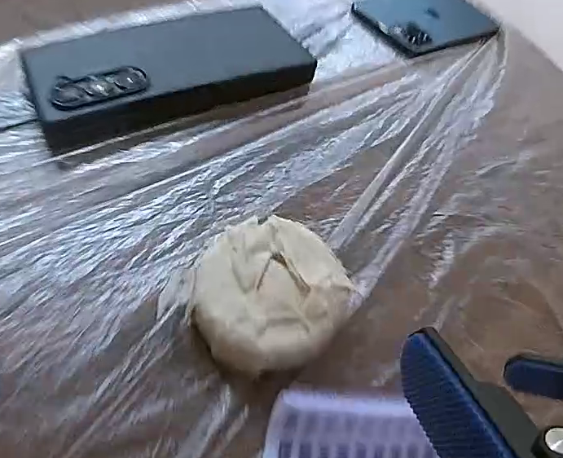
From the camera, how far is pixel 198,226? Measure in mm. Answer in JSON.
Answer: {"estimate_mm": 205}
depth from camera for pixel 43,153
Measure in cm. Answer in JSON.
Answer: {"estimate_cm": 20.9}
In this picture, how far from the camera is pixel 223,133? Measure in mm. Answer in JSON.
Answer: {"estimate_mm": 240}
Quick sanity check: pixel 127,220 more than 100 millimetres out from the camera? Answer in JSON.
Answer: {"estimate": true}
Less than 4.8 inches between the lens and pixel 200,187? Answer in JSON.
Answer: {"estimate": false}
